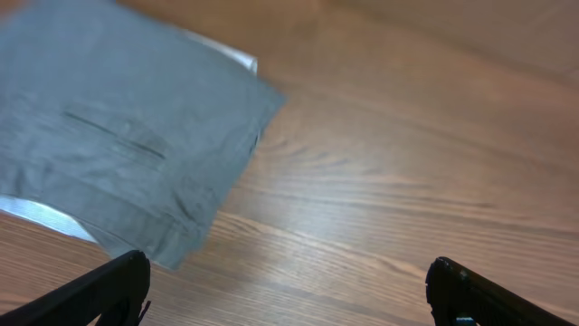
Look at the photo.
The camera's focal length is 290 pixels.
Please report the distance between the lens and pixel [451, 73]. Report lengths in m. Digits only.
0.488
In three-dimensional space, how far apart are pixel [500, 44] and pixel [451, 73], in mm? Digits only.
117
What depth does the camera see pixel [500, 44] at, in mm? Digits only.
510
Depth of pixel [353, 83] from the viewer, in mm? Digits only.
461
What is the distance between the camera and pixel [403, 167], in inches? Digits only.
17.6
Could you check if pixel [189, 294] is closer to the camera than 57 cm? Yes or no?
Yes.
